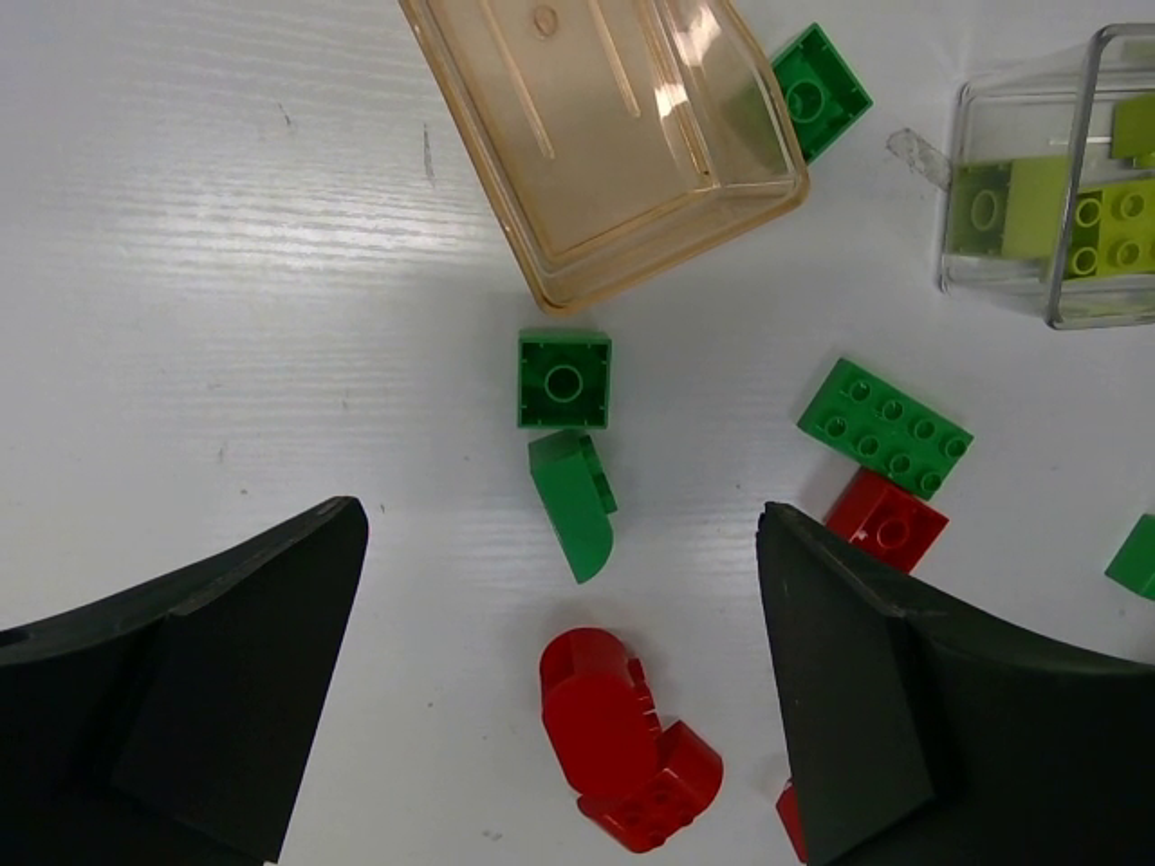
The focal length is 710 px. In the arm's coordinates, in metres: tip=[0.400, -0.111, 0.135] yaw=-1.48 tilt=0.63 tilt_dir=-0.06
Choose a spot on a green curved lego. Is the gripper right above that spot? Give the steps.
Green curved lego: pixel (571, 482)
Going straight down, the gripper lands at: (530, 413)
Gap right in the image ~ 0.013 m
Gap up in the image ~ -0.022 m
Image right, in the arm's axes = (cos(yaw), sin(yaw)) = (cos(-1.48), sin(-1.48)) = (0.091, -0.996)
Image up, in the arm's axes = (-sin(yaw), cos(yaw)) = (0.996, 0.091)
Move = gap right * image right + gap up * image up = 0.013 * (0.091, -0.996) + (-0.022) * (0.996, 0.091) = (-0.021, -0.015) m
Target = tip + move = (0.400, -0.111) + (-0.021, -0.015) = (0.379, -0.126) m
Distance to move = sqrt((-0.021)**2 + (-0.015)**2) = 0.026 m
Lined up (within 0.02 m)? 0.026 >= 0.02, so no
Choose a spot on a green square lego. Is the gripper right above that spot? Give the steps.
Green square lego: pixel (563, 365)
Going straight down, the gripper lands at: (530, 413)
Gap right in the image ~ 0.011 m
Gap up in the image ~ 0.017 m
Image right, in the arm's axes = (cos(yaw), sin(yaw)) = (cos(-1.48), sin(-1.48)) = (0.091, -0.996)
Image up, in the arm's axes = (-sin(yaw), cos(yaw)) = (0.996, 0.091)
Move = gap right * image right + gap up * image up = 0.011 * (0.091, -0.996) + 0.017 * (0.996, 0.091) = (0.018, -0.009) m
Target = tip + move = (0.400, -0.111) + (0.018, -0.009) = (0.418, -0.120) m
Distance to move = sqrt(0.018**2 + (-0.009)**2) = 0.02012 m
Lined up (within 0.02 m)? 0.02012 >= 0.02, so no
